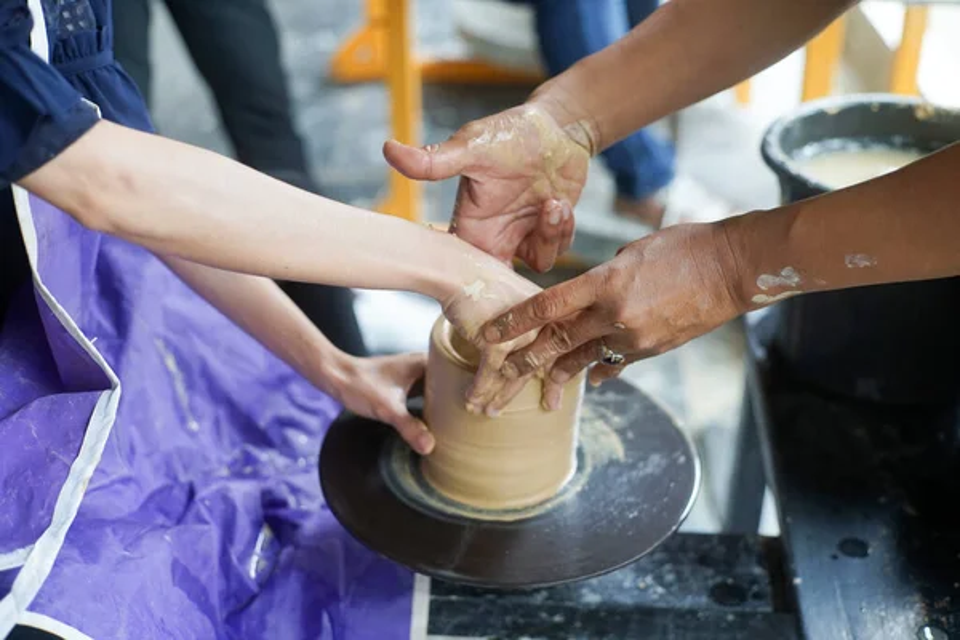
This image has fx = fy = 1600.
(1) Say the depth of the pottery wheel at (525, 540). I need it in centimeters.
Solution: approx. 108.1 cm
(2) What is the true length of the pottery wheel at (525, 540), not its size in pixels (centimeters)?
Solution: approx. 25.3 cm
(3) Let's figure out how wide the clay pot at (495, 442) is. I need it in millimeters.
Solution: approx. 122 mm
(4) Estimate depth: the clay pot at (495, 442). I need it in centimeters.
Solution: approx. 109.0 cm
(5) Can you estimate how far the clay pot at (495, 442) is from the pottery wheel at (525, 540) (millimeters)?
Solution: approx. 69 mm
